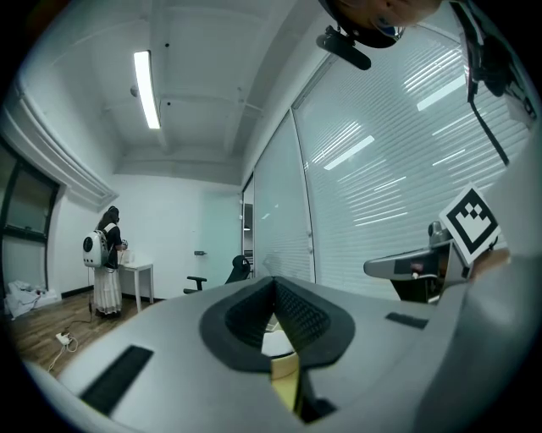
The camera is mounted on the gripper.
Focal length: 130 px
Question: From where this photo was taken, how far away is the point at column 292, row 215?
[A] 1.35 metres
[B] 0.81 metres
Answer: B

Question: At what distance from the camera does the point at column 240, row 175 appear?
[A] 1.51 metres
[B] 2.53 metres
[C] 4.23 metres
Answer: B

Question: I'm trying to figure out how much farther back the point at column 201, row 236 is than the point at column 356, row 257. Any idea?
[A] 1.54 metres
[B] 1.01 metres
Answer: A

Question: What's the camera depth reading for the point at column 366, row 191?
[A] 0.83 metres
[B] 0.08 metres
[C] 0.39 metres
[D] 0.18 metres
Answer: C

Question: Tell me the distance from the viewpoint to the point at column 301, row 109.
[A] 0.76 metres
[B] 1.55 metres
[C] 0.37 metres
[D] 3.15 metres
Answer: A

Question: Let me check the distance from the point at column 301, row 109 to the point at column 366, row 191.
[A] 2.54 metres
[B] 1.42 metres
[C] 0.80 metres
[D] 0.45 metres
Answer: C

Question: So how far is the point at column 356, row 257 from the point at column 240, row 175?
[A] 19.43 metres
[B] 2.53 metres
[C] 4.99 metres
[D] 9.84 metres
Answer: B

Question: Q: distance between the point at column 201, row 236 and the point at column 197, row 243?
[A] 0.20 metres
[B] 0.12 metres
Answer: B

